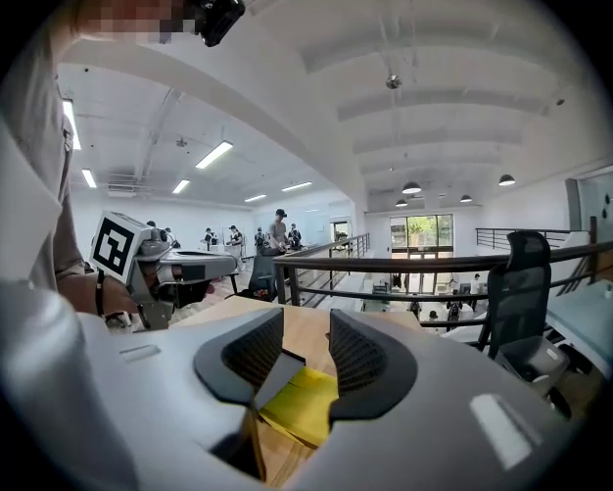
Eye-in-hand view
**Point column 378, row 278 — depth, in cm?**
742.2 cm

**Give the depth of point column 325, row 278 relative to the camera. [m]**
2.302 m

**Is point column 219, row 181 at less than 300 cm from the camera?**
nope

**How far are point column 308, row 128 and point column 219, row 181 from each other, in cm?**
542.8 cm

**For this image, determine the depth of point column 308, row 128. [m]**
1.601 m

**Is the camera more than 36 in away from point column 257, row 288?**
yep

